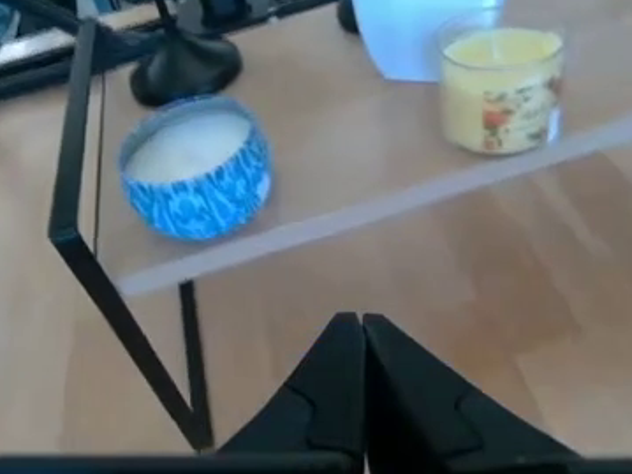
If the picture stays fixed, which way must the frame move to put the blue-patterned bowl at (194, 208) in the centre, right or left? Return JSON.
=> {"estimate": "left"}
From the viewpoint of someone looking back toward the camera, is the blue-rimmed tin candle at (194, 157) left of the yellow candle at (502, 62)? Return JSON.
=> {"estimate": "no"}
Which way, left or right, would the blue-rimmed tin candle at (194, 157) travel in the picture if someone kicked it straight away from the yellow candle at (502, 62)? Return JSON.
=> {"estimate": "left"}
